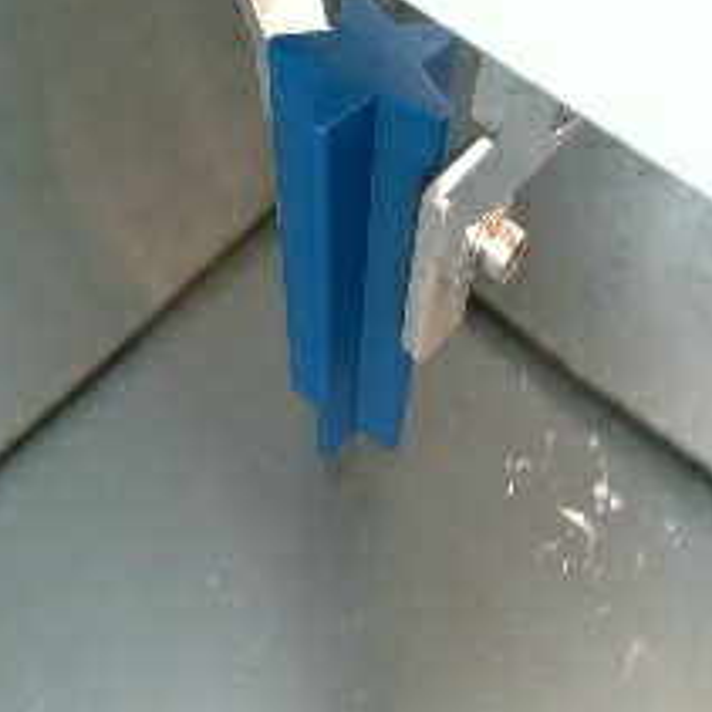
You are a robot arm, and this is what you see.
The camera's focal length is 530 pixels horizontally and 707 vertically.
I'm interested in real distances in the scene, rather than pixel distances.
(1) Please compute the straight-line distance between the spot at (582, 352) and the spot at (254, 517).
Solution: 14.1 cm
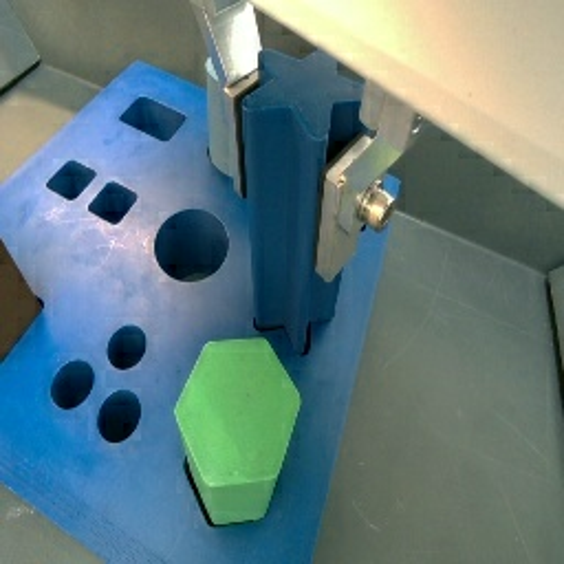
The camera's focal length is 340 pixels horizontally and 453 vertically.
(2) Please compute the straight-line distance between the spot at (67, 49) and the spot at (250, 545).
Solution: 38.9 cm
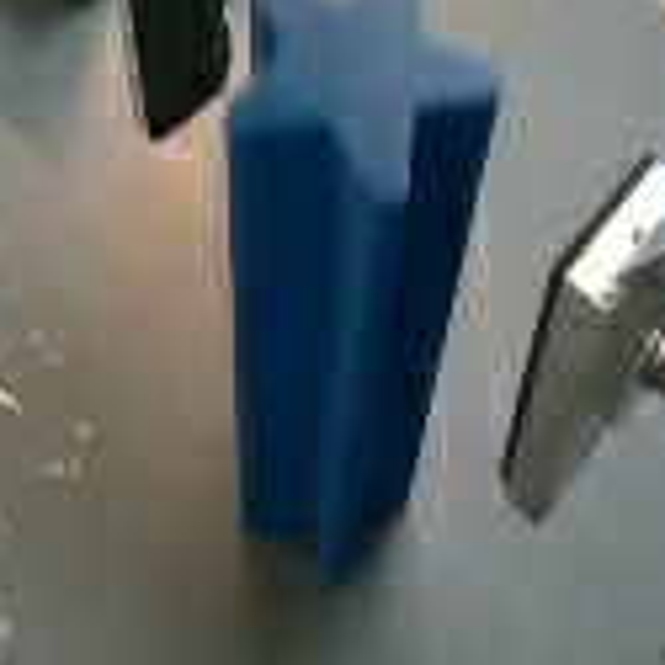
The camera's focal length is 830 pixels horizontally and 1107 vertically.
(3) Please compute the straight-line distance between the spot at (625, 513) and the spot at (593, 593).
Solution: 2.0 cm
